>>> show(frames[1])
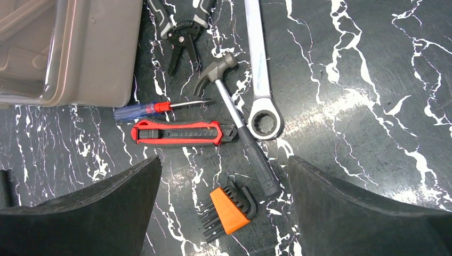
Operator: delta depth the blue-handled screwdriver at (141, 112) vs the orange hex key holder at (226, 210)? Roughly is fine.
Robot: 59 millimetres.
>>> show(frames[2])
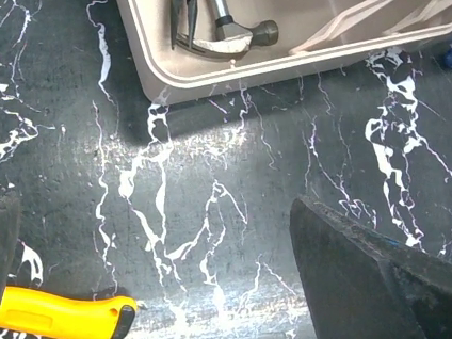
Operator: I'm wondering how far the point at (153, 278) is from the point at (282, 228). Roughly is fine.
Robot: 110 millimetres.
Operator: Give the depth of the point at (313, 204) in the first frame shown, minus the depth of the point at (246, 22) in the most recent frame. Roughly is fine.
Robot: -282 millimetres.
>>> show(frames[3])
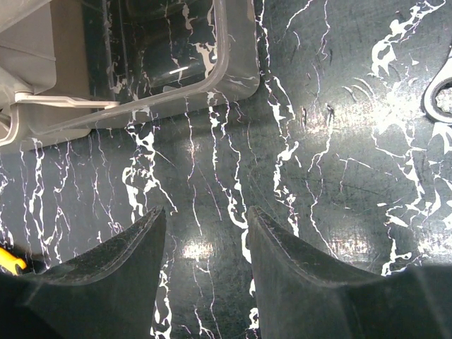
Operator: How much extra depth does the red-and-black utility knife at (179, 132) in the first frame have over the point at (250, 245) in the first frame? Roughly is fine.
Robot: 39 millimetres.
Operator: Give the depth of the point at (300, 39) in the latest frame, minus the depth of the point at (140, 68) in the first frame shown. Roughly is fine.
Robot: -75 millimetres.
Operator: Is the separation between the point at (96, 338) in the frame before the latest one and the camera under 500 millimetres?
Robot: Yes.
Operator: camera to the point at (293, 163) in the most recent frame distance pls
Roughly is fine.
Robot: 278 millimetres.
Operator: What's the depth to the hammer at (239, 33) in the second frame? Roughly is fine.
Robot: 364 millimetres.
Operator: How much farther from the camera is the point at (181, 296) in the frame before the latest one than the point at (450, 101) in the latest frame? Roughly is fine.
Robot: 126 millimetres.
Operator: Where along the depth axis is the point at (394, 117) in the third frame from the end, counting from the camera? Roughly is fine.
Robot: 206 millimetres.
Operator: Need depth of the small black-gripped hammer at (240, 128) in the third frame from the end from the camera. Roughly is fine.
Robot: 258 millimetres.
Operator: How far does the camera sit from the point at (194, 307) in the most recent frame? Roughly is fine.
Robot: 331 millimetres.
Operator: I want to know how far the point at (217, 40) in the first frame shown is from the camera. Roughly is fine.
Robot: 291 millimetres.
